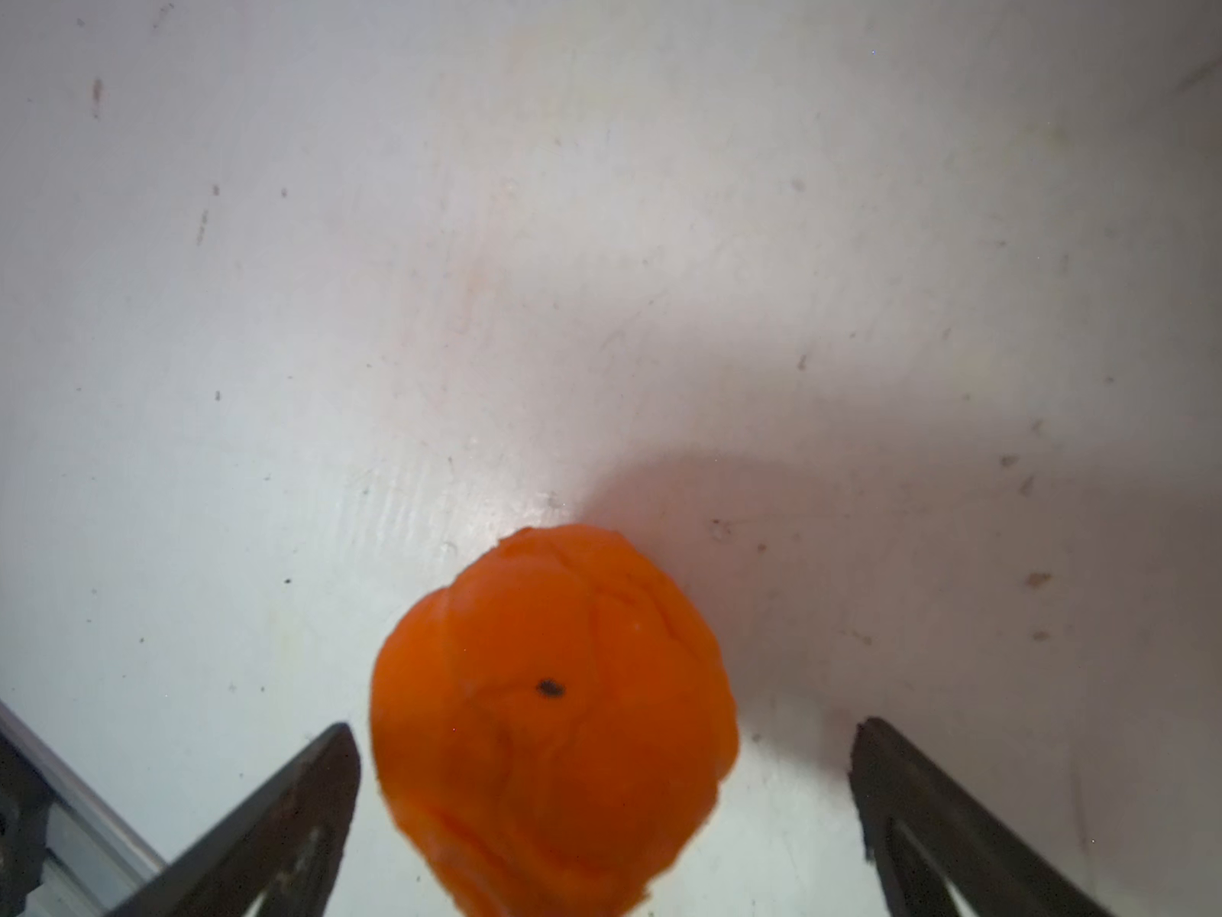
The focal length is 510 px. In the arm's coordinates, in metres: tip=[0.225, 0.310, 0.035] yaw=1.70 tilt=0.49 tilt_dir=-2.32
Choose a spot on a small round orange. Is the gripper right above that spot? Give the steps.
Small round orange: at (556, 711)
Where the gripper would land: (613, 750)
Offset right in the picture ≈ -0.001 m
Offset up in the picture ≈ 0.019 m
Picture right, in the arm's axes = (cos(yaw), sin(yaw)) = (cos(1.70), sin(1.70)) = (-0.129, 0.992)
Picture up, in the arm's axes = (-sin(yaw), cos(yaw)) = (-0.992, -0.129)
Move = offset right × picture right + offset up × picture up = -0.001 × (-0.129, 0.992) + 0.019 × (-0.992, -0.129) = (-0.019, -0.003) m
Target = tip + move = (0.225, 0.310) + (-0.019, -0.003) = (0.206, 0.307) m
Distance to move = √((-0.019)² + (-0.003)²) = 0.019 m
Lined up (within 0.02 m)? 0.019 < 0.02, so yes
